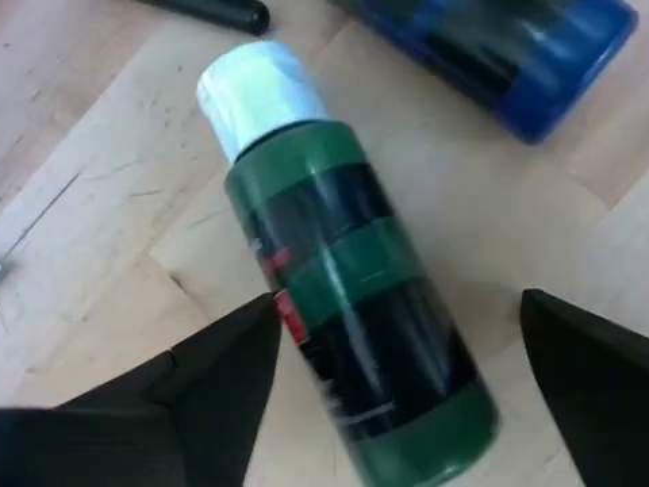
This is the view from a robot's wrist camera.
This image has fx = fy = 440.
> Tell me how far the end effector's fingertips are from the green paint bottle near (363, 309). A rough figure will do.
3cm
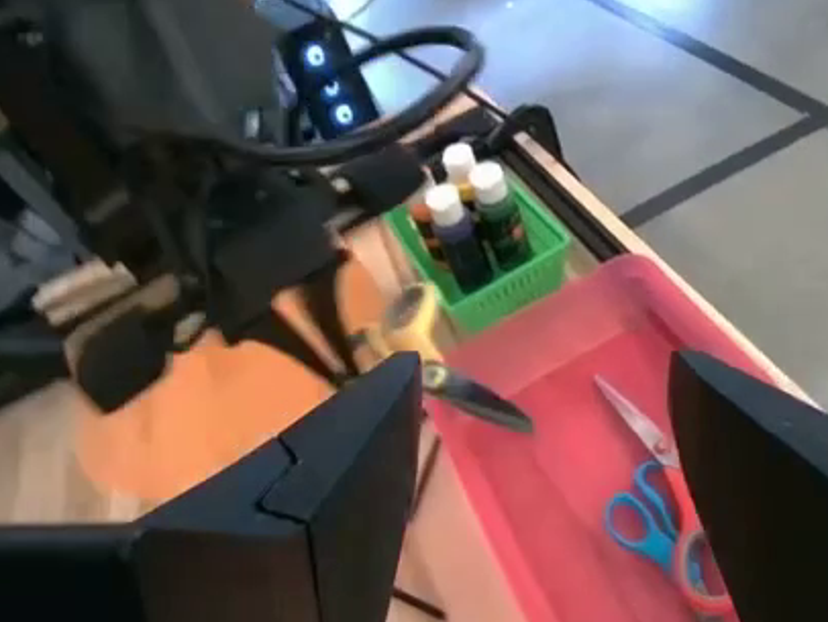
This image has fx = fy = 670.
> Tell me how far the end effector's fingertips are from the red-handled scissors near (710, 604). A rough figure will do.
31cm
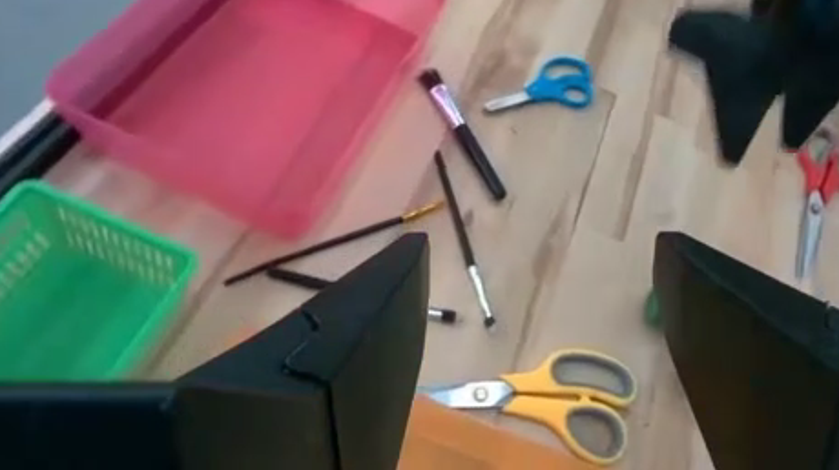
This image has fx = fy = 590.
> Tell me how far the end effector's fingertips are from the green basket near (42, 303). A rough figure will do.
38cm
